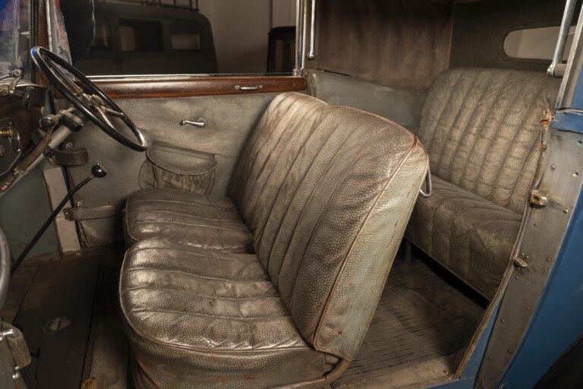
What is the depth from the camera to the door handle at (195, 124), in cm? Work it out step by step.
Edge pixels: (179, 123), (207, 123)
True size across the view: about 11.9 cm
Apparent size = 207 - 179 = 28 px
Focal length: about 390 px
Distance = focal length * true size / apparent size = 390 * 11.9 / 28 = 165.8 cm
